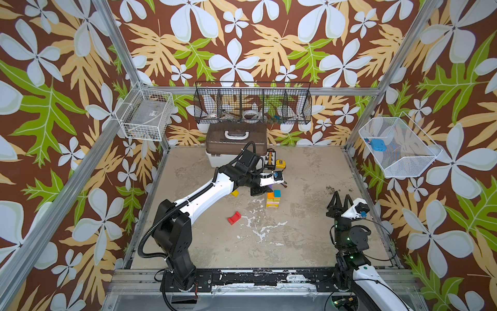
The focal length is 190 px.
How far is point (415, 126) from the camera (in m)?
0.755
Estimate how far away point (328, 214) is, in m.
0.721
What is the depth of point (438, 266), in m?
0.668
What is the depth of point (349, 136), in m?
1.208
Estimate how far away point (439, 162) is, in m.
0.661
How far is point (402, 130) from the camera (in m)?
0.830
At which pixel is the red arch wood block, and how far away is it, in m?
(232, 220), 0.898 m
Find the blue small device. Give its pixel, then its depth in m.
(377, 145), 0.874 m
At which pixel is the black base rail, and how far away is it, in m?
(214, 279), 0.767 m
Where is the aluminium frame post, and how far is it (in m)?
(352, 137), 1.194 m
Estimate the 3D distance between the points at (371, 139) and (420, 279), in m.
0.602
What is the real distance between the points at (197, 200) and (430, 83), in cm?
93.0
